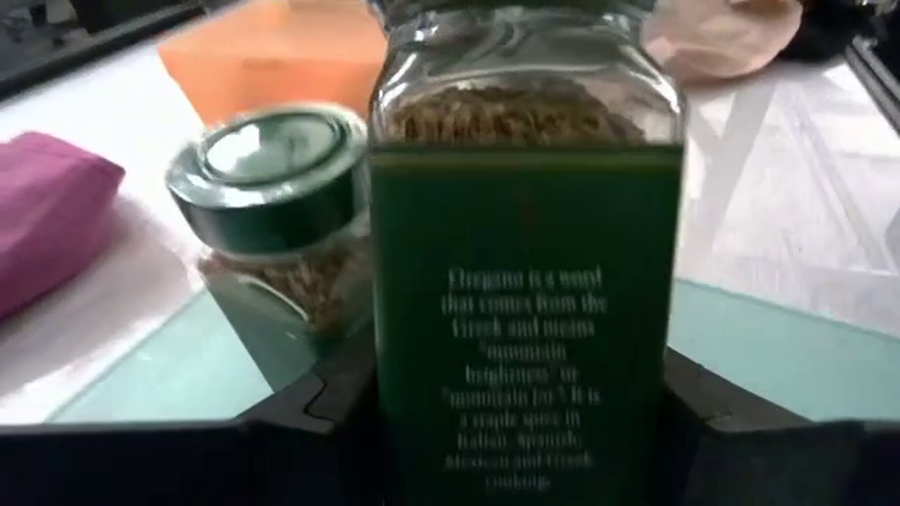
<question>Sideways direction to move the gripper toward the green lid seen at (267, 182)?</question>
<answer>Left</answer>
<question>The green-lidded spice jar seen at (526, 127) stays put; if you carried the green lid there, would you move it right or left across the image?</question>
<answer>Right</answer>
<question>Imagine the robot picked up the green lid and placed it at the green-lidded spice jar. Would it have moved the object closer to the camera or farther from the camera?</question>
<answer>Closer</answer>
